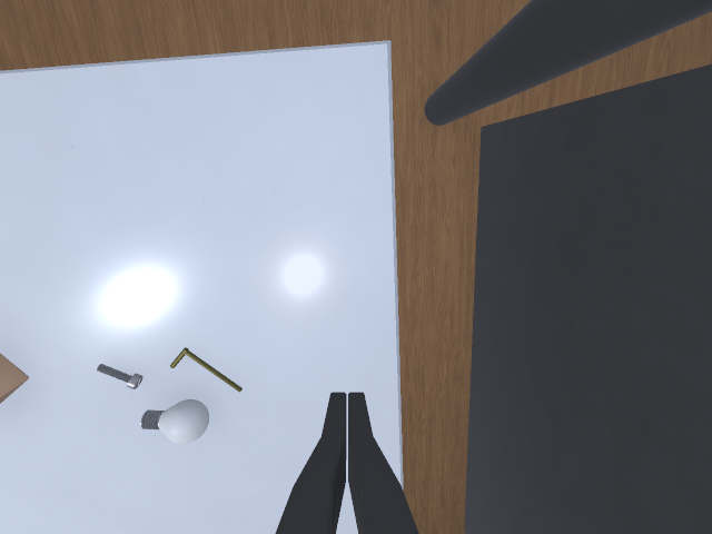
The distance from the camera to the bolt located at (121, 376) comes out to 22.9 centimeters.
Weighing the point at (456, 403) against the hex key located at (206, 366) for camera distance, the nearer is the hex key located at (206, 366).
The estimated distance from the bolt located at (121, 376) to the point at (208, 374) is 5.5 centimeters.
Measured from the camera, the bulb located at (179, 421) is 21.7 centimeters away.
